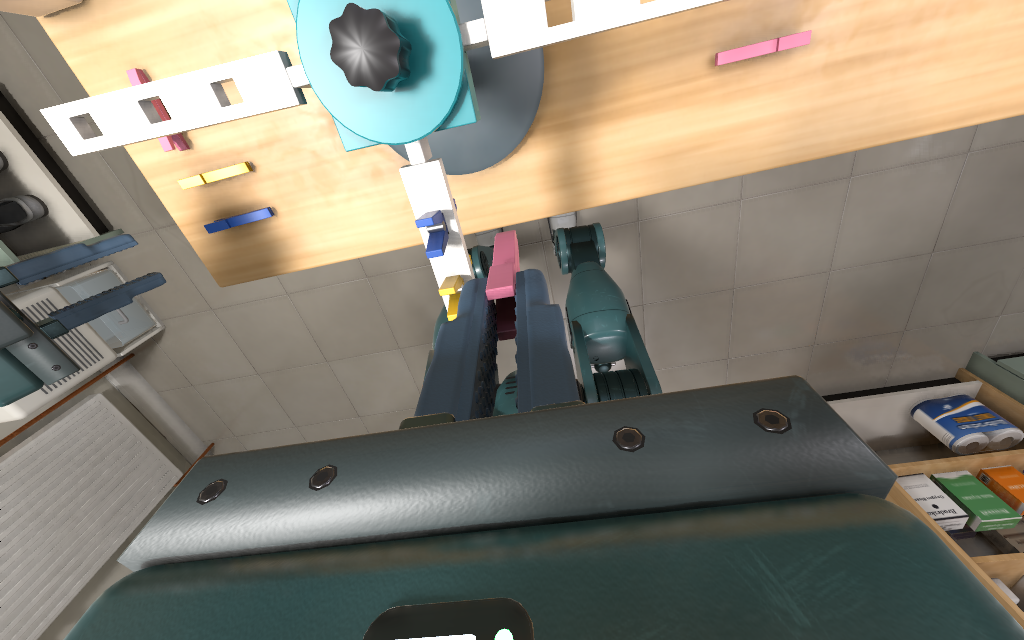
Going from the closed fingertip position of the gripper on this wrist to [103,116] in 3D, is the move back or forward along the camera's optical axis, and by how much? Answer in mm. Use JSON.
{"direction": "forward", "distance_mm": 55}

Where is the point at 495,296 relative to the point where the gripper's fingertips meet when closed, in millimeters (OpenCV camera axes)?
(-4, 2, -19)

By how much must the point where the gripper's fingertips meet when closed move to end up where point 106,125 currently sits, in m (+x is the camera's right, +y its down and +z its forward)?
(-0.222, -0.098, 0.057)

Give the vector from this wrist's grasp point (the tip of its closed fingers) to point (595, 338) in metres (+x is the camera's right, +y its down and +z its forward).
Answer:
(0.140, 0.040, 0.472)

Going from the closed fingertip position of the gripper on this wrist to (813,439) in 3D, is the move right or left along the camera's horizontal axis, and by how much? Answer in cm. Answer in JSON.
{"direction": "right", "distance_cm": 4.3}

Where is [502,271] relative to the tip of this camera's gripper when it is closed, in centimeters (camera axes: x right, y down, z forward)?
(-0.2, -0.9, -0.7)

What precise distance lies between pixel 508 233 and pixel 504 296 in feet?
0.206

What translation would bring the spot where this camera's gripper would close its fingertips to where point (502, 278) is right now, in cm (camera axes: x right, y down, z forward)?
(-0.1, -0.5, -1.4)

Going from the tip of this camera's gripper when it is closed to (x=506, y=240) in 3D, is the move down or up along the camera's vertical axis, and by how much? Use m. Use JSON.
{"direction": "up", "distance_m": 0.028}

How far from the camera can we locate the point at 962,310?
144.6cm

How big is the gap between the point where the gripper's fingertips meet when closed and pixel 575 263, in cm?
62.5

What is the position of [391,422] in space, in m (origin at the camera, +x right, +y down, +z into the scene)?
(-0.575, 0.490, 1.808)

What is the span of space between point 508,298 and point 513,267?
1.3 centimetres

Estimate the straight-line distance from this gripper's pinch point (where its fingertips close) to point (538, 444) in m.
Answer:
0.097

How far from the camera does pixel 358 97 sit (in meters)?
0.192

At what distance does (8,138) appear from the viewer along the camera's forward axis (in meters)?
1.108

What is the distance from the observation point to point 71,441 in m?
1.359

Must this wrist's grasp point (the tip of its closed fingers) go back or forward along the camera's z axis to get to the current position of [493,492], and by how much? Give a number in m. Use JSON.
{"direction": "back", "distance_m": 0.097}

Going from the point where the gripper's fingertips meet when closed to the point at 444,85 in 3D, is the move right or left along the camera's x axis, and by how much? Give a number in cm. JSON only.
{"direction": "left", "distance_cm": 3.2}

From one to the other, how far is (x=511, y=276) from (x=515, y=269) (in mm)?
15
